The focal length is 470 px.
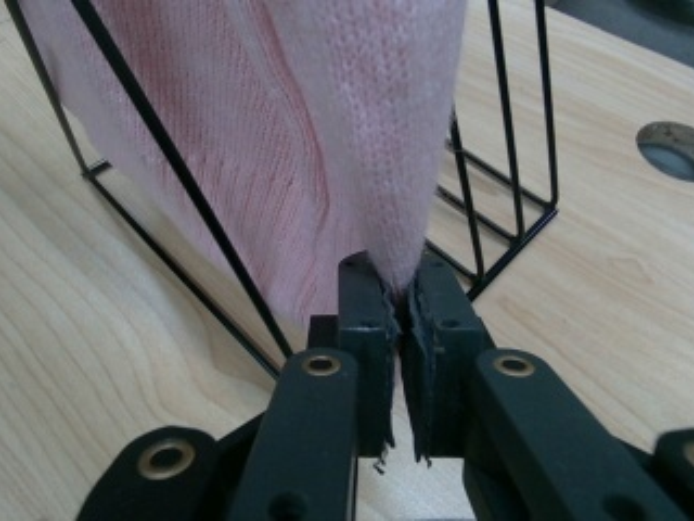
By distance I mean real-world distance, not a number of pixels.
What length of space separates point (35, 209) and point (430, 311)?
0.767 feet

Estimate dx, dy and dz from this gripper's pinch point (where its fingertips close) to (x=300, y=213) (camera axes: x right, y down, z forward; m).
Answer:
(-0.024, -0.021, 0.037)

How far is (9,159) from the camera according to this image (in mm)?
256

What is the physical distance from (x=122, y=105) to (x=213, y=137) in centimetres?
2.7

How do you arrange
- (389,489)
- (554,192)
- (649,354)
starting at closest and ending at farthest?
(389,489)
(649,354)
(554,192)

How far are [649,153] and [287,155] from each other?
0.24 m

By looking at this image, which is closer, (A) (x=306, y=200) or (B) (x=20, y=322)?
(A) (x=306, y=200)

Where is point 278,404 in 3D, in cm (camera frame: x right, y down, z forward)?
(-0.9, 1.9, 6.2)

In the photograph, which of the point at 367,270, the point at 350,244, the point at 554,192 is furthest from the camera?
the point at 554,192

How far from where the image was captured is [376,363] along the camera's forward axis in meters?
0.08

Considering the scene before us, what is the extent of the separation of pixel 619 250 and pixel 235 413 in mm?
194

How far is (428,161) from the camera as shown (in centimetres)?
8.5

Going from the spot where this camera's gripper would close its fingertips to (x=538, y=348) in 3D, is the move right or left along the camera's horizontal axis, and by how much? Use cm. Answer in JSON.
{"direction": "right", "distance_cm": 7.3}

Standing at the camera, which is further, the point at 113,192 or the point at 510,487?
the point at 113,192

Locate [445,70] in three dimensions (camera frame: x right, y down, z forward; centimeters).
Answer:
(1.6, -3.1, 7.7)

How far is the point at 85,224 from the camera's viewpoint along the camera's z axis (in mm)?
233

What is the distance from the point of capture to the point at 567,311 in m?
0.21

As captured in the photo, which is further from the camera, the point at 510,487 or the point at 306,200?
the point at 306,200

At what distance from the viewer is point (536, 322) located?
0.21 m

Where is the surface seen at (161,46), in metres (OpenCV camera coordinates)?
(-0.049, -0.057, 0.125)

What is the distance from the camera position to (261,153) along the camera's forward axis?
14.3cm

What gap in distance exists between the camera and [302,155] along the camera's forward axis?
12.8 cm

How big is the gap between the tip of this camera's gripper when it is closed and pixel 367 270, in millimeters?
12

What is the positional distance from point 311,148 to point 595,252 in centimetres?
17.0

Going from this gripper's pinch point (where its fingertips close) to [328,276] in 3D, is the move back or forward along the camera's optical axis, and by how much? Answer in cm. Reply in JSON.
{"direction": "forward", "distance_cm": 4.0}

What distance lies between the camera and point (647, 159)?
0.27 m

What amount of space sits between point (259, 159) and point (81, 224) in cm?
13.6
